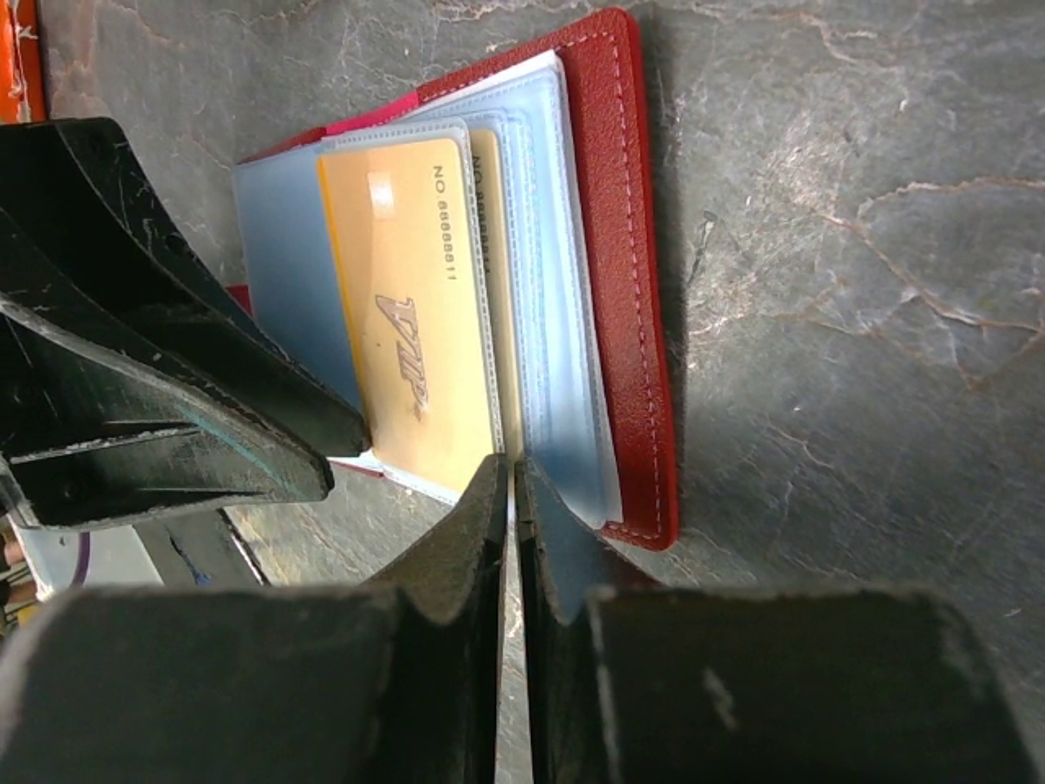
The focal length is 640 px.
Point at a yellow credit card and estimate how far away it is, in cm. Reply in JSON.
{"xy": [397, 196], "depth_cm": 14.6}
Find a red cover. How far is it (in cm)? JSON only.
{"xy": [600, 53], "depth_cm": 11.3}
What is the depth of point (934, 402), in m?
0.097
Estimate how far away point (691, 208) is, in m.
0.117
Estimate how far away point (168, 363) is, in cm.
15.9
